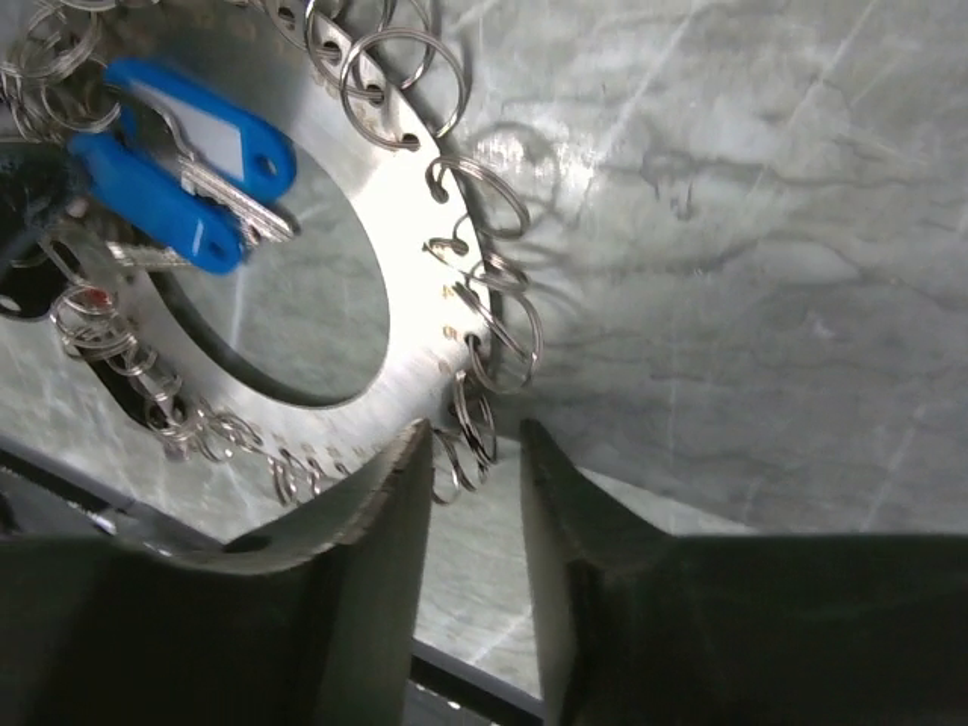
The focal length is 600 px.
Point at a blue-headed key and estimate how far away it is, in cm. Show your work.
Location: (250, 152)
Endpoints: (126, 58), (291, 184)
Apparent size = √((291 - 126)² + (184 - 58)²) = 208 px
Real size ≈ 4.7 cm
Distance = focal length · real size / apparent size = 600 · 4.7 / 208 = 13.6 cm
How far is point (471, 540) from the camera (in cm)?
18.6
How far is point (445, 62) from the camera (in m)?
0.11
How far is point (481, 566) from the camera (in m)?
0.19
